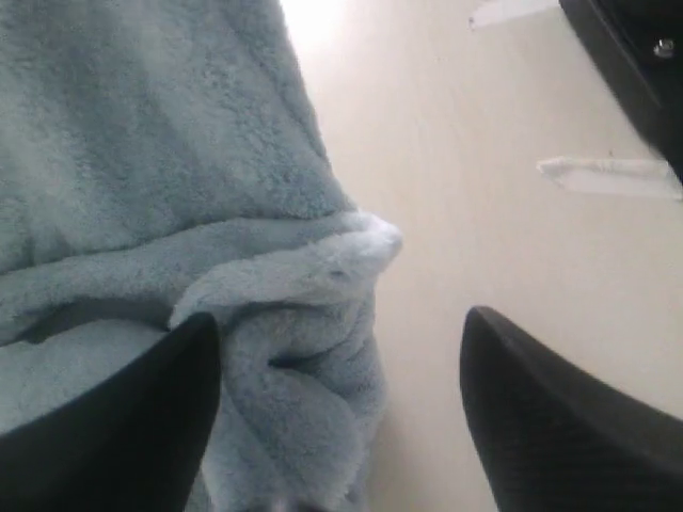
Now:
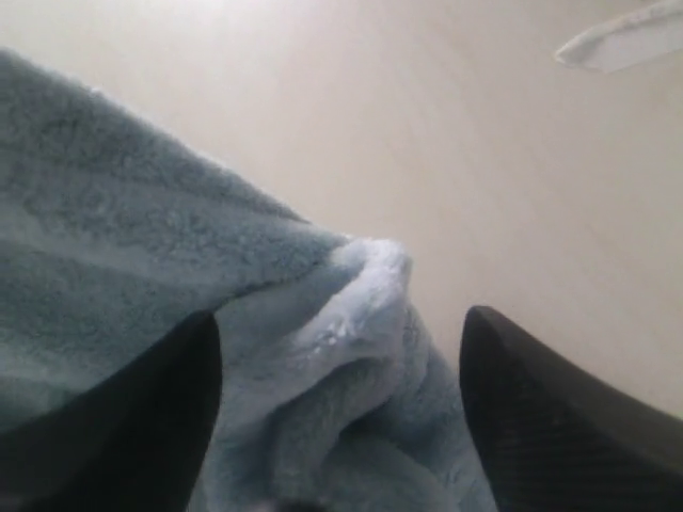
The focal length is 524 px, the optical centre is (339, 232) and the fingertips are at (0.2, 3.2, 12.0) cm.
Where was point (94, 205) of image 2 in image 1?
[228, 62]
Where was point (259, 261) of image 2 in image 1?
[295, 184]
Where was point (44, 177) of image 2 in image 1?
[214, 20]
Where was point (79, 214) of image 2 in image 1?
[216, 62]
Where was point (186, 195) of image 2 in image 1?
[280, 101]
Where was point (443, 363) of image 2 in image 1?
[375, 345]
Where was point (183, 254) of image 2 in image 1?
[254, 140]
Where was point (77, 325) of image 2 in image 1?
[117, 164]
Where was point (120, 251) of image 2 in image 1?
[218, 108]
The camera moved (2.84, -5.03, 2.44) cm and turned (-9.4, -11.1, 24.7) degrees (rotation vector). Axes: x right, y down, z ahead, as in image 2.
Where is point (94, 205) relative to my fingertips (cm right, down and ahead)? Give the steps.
Same point in image 1: (228, 62)
Lens distortion: small
Without the rotation = (228, 62) rotated by (9.4, 11.1, -24.7) degrees = (244, 15)
Disparity in y = 15 − 205 = -190 px
Pixels from centre = 15 − 232 = -217 px
Depth = (focal length × move down − pixels from centre × move ahead) / disparity = (524 × (-5.03) − (-217) × 2.44) / (-190) = (-2635.72 − (-529.48)) / (-190) = -2106.24 / (-190) = 11.1 cm
Right of the camera = (x − centre x) × depth / focal length = (94 − 339) × 11.1 / 524 = -5.2 cm
Down from the camera = (y − centre y) × depth / focal length = (205 − 232) × 11.1 / 524 = -0.6 cm
Offset = (right, down, depth) − fingertips = (-5.2, -0.6, 11.1) − (0.2, 3.2, 12.0) = (-5.4, -3.8, -0.9) cm
Between the fingers? no
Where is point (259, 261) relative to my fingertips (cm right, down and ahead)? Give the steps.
Same point in image 1: (295, 184)
Lens distortion: small
Without the rotation = (295, 184) rotated by (9.4, 11.1, -24.7) degrees = (359, 100)
Disparity in y = 100 − 261 = -161 px
Pixels from centre = 100 − 232 = -132 px
Depth = (focal length × move down − pixels from centre × move ahead) / disparity = (524 × (-5.03) − (-132) × 2.44) / (-161) = (-2635.72 − (-322.08)) / (-161) = -2313.64 / (-161) = 14.4 cm
Right of the camera = (x − centre x) × depth / focal length = (259 − 339) × 14.4 / 524 = -2.2 cm
Down from the camera = (y − centre y) × depth / focal length = (261 − 232) × 14.4 / 524 = 0.8 cm
Offset = (right, down, depth) − fingertips = (-2.2, 0.8, 14.4) − (0.2, 3.2, 12.0) = (-2.4, -2.4, 2.4) cm
Between the fingers? no
